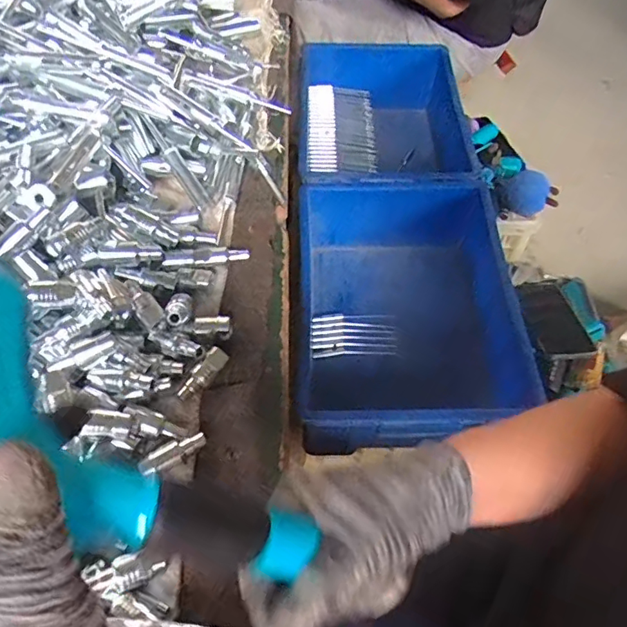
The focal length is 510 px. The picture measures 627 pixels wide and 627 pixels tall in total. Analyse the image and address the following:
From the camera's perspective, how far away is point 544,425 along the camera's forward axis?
34.9cm

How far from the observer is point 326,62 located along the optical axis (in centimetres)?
104.1

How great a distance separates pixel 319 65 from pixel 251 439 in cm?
88.7

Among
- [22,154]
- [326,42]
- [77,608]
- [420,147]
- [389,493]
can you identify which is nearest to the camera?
[77,608]

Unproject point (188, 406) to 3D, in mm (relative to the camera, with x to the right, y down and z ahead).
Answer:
(-103, 76, 419)

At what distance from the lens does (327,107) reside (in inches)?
41.37

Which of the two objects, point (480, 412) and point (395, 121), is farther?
point (395, 121)

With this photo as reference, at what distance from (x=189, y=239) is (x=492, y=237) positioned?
18.96 inches

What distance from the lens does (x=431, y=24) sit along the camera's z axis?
3.315 feet

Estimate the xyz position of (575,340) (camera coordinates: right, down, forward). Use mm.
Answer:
(371, 39, 725)

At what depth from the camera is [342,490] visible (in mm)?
278

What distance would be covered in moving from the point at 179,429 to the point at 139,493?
19.7cm

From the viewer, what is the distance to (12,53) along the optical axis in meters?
0.458

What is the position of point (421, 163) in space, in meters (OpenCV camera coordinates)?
(0.244, -0.338, 1.151)

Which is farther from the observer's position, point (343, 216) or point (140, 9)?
point (343, 216)

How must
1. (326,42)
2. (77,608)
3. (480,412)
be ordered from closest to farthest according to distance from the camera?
(77,608) < (480,412) < (326,42)

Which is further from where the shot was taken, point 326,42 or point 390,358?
point 326,42

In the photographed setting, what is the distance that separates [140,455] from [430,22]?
98.3cm

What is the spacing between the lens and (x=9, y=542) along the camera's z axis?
15.7cm

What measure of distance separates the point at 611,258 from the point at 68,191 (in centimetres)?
144.7

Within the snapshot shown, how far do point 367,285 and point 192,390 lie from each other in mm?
522

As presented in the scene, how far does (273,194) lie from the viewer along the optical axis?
0.543 metres

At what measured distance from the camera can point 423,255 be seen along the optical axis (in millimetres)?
876
